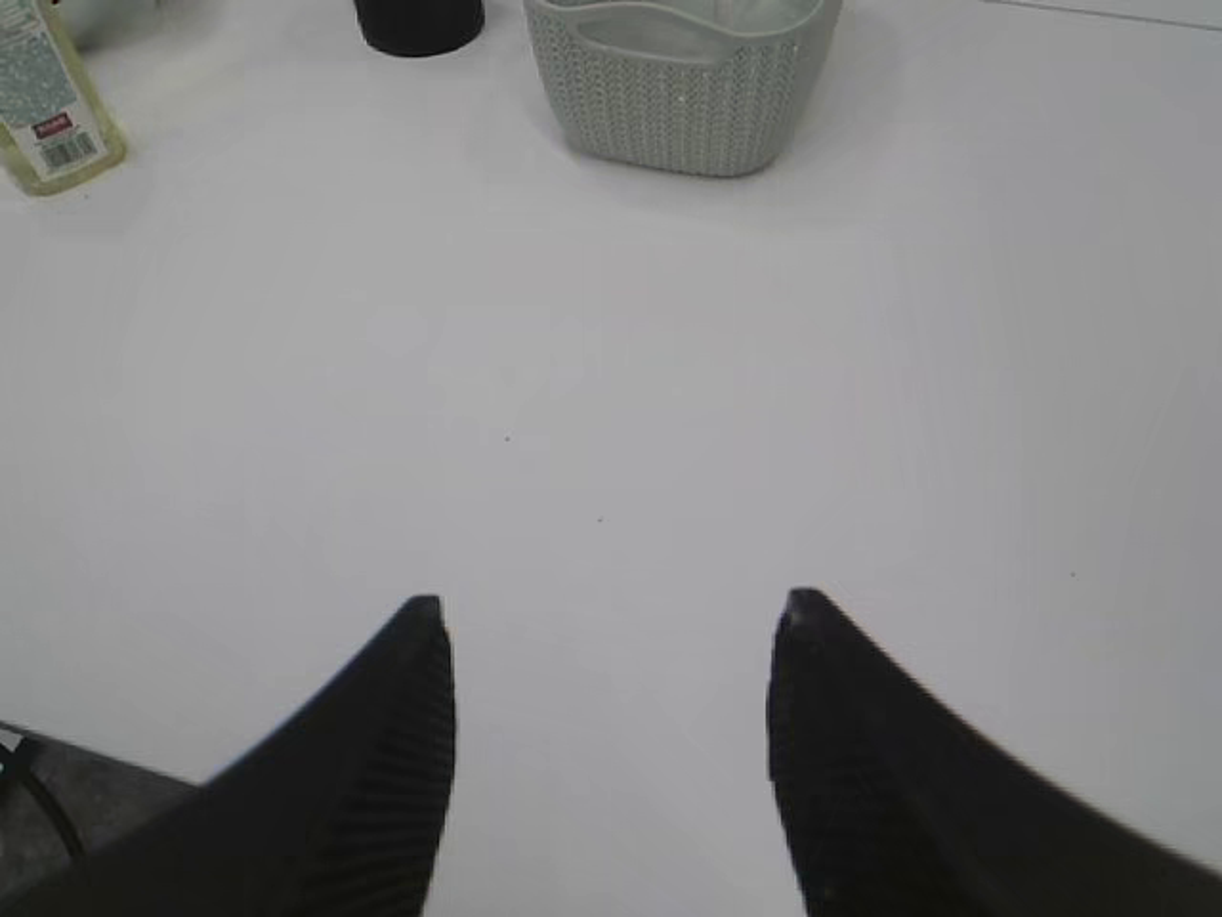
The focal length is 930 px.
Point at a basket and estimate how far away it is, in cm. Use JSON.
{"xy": [680, 85], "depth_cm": 45.2}
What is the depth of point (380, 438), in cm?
40.9
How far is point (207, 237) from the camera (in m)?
0.486
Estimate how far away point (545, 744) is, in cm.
32.9
